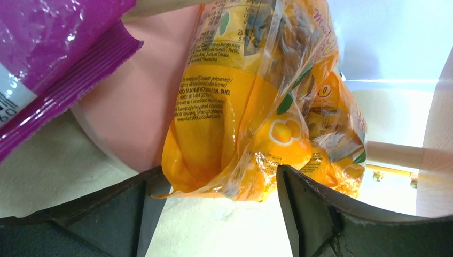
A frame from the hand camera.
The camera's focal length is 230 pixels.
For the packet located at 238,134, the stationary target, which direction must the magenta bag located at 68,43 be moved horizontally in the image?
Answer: right
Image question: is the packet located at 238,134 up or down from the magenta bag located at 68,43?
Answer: down
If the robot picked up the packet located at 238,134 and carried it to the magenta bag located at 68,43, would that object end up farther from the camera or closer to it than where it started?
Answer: closer
